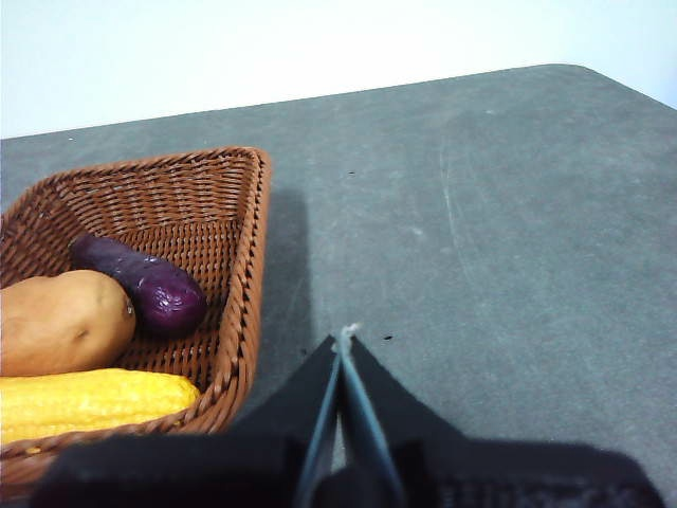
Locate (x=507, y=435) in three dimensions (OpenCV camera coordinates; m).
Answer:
(0.078, 0.090, 0.234)

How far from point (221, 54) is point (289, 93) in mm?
105

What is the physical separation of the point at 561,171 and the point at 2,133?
750 millimetres

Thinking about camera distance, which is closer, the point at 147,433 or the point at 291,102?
the point at 147,433

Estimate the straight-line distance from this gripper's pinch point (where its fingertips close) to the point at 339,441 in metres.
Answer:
0.127

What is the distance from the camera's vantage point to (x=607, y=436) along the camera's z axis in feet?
0.750

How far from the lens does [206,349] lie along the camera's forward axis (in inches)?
11.38

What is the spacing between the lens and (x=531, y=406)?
0.807ft

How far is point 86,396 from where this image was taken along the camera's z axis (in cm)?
21.7

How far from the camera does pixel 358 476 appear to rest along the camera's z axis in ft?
0.287

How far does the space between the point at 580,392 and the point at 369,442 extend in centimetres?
20.5

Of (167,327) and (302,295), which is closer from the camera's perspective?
(167,327)

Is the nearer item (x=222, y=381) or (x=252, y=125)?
(x=222, y=381)

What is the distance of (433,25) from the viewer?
0.670 meters

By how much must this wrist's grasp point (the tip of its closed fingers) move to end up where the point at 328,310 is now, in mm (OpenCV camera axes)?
(-12, 14, 188)

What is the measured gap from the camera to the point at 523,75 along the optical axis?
0.689 metres

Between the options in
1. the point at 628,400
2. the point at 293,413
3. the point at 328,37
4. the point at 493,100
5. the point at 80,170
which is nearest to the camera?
the point at 293,413

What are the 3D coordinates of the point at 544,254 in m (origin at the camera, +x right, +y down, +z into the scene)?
(0.143, 0.002, 0.346)

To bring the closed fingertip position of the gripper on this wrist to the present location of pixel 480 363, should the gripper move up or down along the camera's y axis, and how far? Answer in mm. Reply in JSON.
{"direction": "down", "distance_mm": 37}

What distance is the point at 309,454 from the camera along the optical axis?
76mm

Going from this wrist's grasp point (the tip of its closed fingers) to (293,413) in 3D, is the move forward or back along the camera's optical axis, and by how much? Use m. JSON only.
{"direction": "back", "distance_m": 0.048}

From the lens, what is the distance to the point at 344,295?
0.333 m

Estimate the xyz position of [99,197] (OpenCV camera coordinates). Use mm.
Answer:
(-203, -45, 394)

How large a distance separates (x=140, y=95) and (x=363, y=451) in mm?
714

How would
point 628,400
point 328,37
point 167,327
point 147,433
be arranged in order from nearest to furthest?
point 147,433, point 628,400, point 167,327, point 328,37

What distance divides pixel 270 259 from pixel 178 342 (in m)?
0.106

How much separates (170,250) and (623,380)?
323mm
